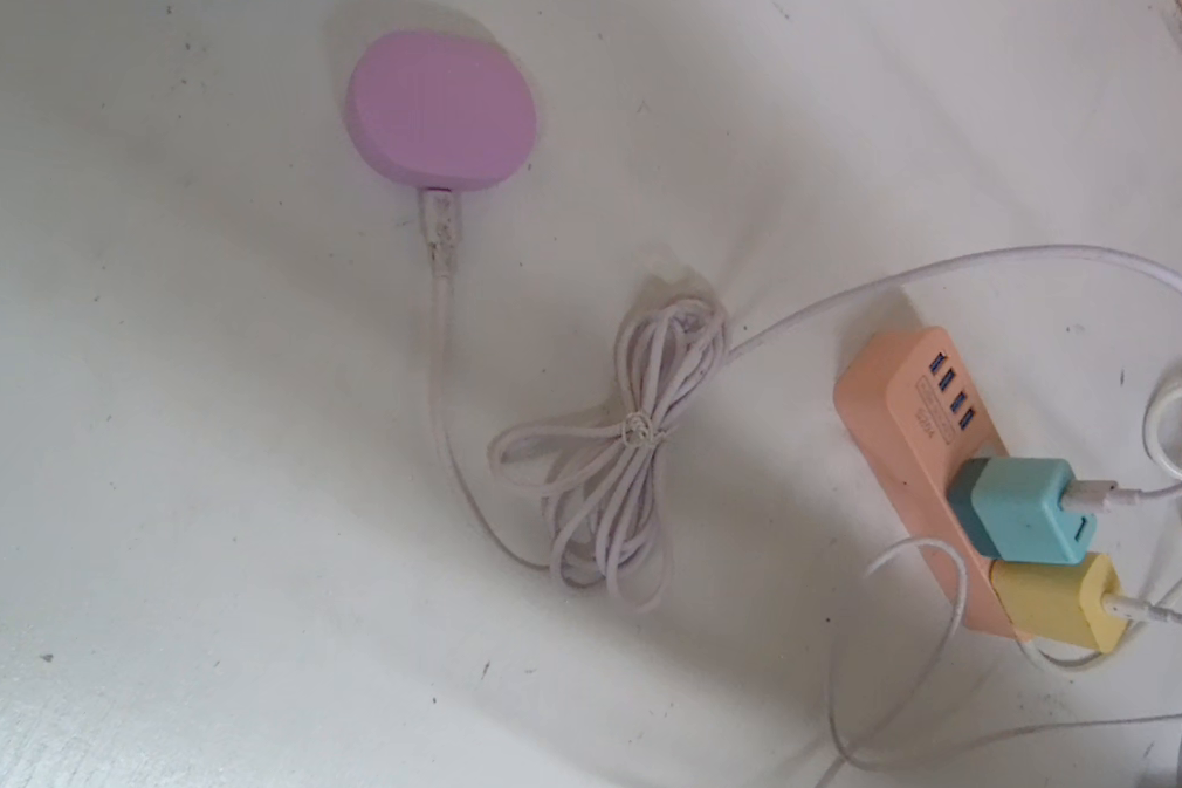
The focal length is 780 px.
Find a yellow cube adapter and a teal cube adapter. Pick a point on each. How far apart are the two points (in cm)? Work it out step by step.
Yellow cube adapter: pixel (1052, 595), depth ≈ 34.5 cm
Teal cube adapter: pixel (1005, 492), depth ≈ 33.2 cm
Offset in the image plane ≈ 5.1 cm
Depth offset = 34.5 − 33.2 = 1.3 cm
Distance = √(offset in the image plane² + depth offset²) = √(5.1² + 1.3²) = 5.3 cm
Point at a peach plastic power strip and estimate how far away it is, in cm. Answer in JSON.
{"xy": [912, 404], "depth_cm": 34.4}
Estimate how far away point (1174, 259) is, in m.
0.50
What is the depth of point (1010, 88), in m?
0.41
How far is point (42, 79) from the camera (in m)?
0.22
